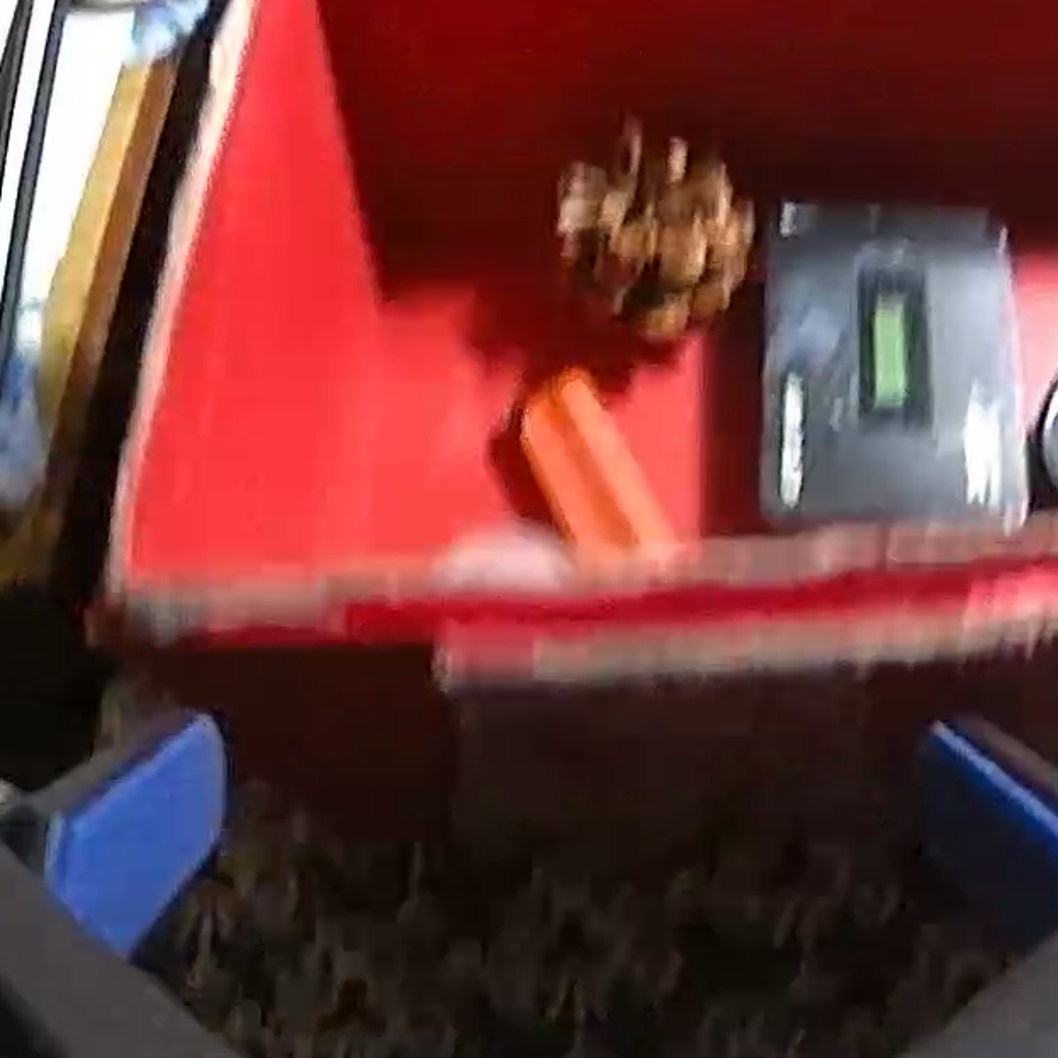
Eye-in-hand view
**Point to a small green screen, then give the depth in mm.**
<892, 362>, 296 mm

**Hey, how wide's the pine cone (mm)? Just the number.**
51

